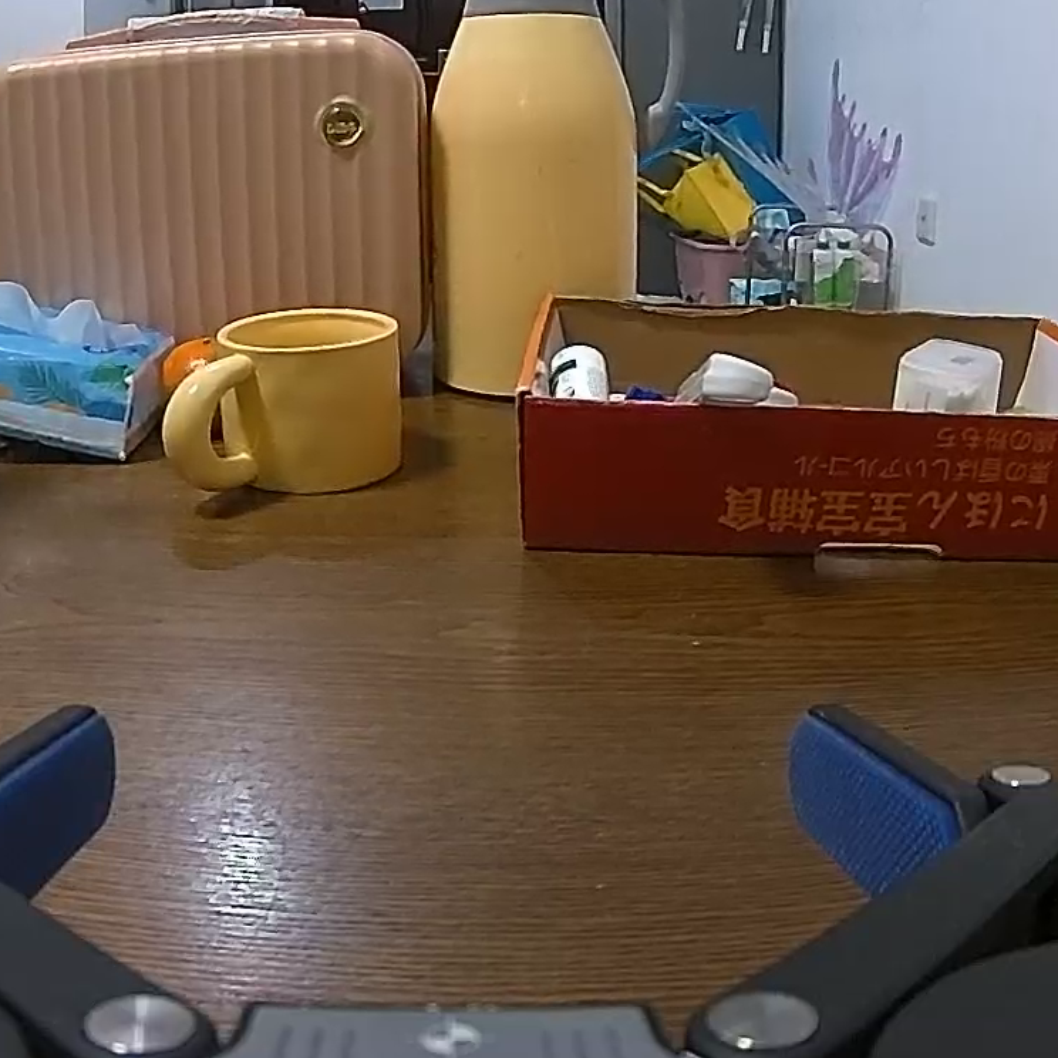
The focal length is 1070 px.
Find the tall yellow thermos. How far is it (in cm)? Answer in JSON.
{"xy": [528, 161], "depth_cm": 64.9}
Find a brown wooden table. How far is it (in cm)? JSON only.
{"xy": [460, 642], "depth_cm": 39.6}
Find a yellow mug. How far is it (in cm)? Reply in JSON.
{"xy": [299, 405], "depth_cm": 52.2}
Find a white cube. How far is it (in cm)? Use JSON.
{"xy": [953, 374], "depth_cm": 44.4}
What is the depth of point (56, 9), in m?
2.60
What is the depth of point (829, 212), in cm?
253.7
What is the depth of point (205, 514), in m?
0.51
